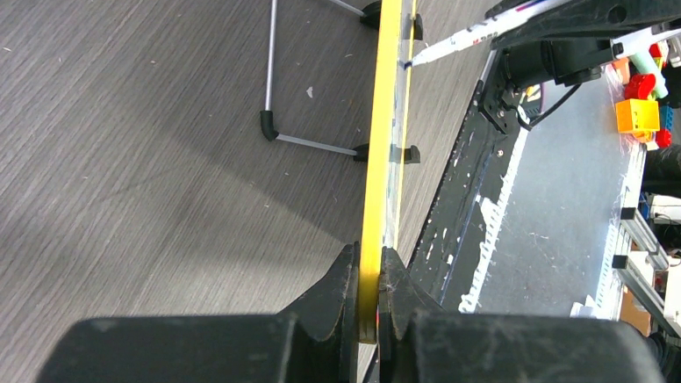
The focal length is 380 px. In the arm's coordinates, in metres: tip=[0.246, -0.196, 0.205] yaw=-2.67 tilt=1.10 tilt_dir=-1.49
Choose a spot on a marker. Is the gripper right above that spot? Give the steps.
Marker: pixel (510, 19)
Spot straight below the gripper: (225, 249)
Error right in the image ≈ 0.091 m
Error up in the image ≈ 0.126 m
Image right, in the arm's axes = (cos(yaw), sin(yaw)) = (cos(-2.67), sin(-2.67)) = (-0.891, -0.454)
Image up, in the arm's axes = (-sin(yaw), cos(yaw)) = (0.454, -0.891)
Move = error right × image right + error up × image up = 0.091 × (-0.891, -0.454) + 0.126 × (0.454, -0.891) = (-0.024, -0.154) m
New position = tip + move = (0.246, -0.196) + (-0.024, -0.154) = (0.222, -0.350) m
Distance to move = √((-0.024)² + (-0.154)²) = 0.156 m
Lined up (within 0.02 m)? 0.156 ≥ 0.02, so no
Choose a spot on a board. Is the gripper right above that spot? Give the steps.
Board: pixel (383, 188)
Spot straight below the gripper: (225, 249)
Error right in the image ≈ -0.016 m, after correcting for the viewing angle (in raw pixels, the point is right of the landing spot)
Error up in the image ≈ 0.021 m
Image right, in the arm's axes = (cos(yaw), sin(yaw)) = (cos(-2.67), sin(-2.67)) = (-0.891, -0.454)
Image up, in the arm's axes = (-sin(yaw), cos(yaw)) = (0.454, -0.891)
Move = error right × image right + error up × image up = -0.016 × (-0.891, -0.454) + 0.021 × (0.454, -0.891) = (0.024, -0.011) m
New position = tip + move = (0.246, -0.196) + (0.024, -0.011) = (0.270, -0.207) m
Distance to move = √(0.024² + (-0.011)²) = 0.026 m
Lined up (within 0.02 m)? 0.026 ≥ 0.02, so no
